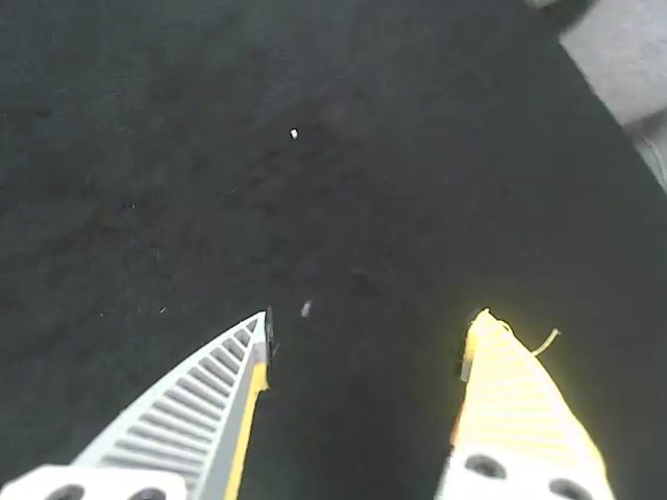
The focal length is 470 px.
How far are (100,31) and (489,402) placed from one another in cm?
26.0

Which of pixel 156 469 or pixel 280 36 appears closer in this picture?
pixel 156 469

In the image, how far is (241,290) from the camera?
0.24m

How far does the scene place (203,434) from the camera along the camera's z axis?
0.287 feet

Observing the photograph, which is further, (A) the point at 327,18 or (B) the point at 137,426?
(A) the point at 327,18

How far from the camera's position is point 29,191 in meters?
0.22

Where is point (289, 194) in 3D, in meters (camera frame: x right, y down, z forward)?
(-0.025, -0.030, 0.256)

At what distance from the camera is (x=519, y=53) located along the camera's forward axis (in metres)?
0.33

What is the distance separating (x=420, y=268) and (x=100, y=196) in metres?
0.17

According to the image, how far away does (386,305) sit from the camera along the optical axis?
0.26m

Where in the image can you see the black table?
(210,156)

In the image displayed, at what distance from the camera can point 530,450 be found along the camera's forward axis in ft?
0.26

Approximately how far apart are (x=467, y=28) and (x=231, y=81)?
0.16 m

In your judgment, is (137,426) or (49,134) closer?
(137,426)

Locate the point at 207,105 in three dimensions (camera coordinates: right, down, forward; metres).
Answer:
(-0.068, -0.077, 0.254)

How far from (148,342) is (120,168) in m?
0.09

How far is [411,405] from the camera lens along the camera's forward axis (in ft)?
0.84

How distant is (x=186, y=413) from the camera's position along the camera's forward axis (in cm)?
9.2
